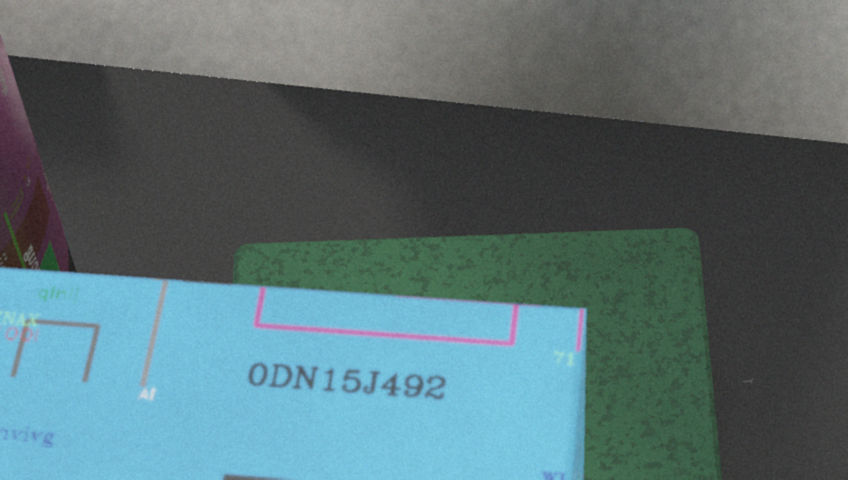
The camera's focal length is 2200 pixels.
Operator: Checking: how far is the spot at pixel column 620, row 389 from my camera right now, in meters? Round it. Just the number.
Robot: 0.42
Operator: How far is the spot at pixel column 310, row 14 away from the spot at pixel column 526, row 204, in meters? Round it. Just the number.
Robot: 0.06
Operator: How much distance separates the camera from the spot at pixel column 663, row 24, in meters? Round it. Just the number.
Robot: 0.47
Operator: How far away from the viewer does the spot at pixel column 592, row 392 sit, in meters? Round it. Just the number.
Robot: 0.42
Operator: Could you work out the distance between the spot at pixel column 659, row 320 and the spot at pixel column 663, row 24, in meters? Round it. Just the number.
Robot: 0.08
